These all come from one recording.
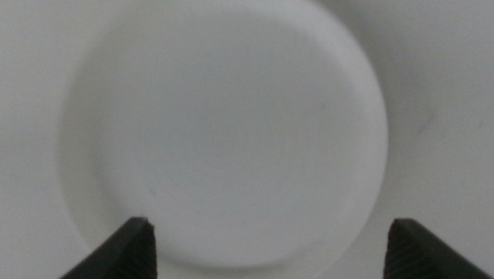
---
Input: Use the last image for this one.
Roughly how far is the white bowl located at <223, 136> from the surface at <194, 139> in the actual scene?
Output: 1.6cm
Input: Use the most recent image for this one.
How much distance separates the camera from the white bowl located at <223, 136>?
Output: 28.6cm
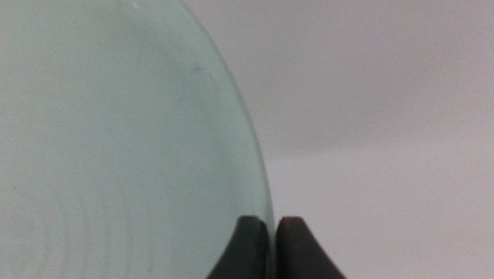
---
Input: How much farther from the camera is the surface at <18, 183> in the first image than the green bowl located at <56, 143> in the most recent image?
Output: 14.1cm
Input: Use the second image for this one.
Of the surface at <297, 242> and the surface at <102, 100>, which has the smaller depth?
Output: the surface at <297, 242>
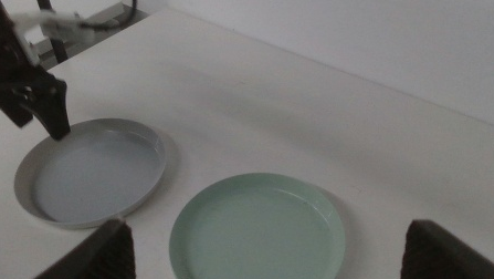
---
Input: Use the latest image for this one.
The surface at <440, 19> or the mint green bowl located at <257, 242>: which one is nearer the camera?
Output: the mint green bowl located at <257, 242>
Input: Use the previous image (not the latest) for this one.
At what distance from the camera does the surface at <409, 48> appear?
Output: 22.8cm
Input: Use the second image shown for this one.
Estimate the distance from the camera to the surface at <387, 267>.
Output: 22.4cm
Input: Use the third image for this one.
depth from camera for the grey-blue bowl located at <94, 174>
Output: 63.8cm
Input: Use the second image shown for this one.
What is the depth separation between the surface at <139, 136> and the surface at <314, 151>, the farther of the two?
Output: 7.8cm
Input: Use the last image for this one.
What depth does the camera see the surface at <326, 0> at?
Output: 73.4cm
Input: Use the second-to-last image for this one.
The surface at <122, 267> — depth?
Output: 15.7cm
